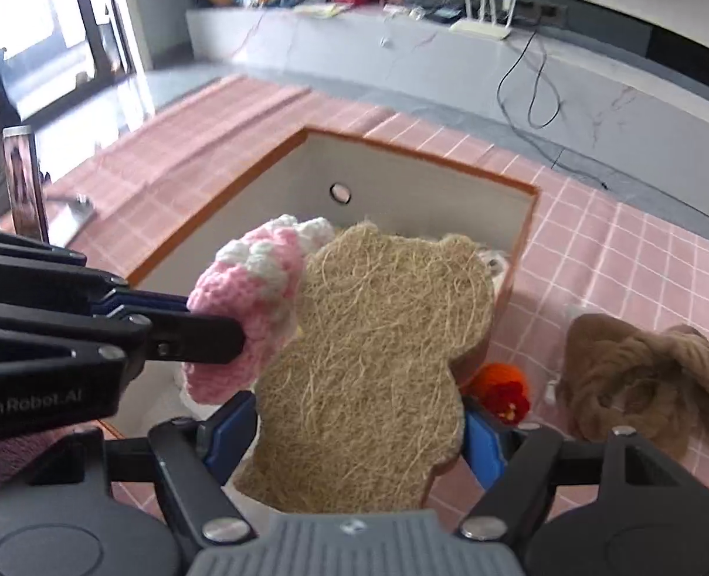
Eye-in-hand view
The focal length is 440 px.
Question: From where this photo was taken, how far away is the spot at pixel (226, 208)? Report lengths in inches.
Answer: 13.0 in.

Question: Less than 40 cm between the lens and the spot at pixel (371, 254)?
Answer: yes

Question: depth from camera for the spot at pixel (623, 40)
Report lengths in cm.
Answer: It's about 112.7 cm away.

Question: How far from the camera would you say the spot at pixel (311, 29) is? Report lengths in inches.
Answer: I'd say 63.8 in.

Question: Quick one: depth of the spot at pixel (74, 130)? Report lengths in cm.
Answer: Roughly 173.7 cm from the viewpoint.

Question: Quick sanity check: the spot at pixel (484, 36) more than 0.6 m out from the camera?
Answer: yes

